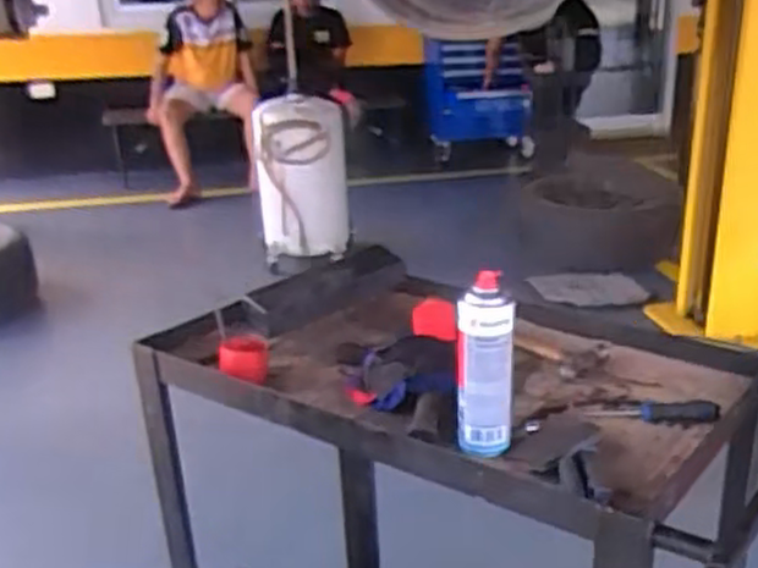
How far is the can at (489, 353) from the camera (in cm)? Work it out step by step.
Edges: (486, 269), (483, 459)
Real size ≈ 22.6 cm
Apparent size = √((486 − 483)² + (459 − 269)²) = 190 px
Focal length ≈ 900 px
Distance = focal length × real size ÷ apparent size = 900 × 22.6 ÷ 190 = 107.1 cm
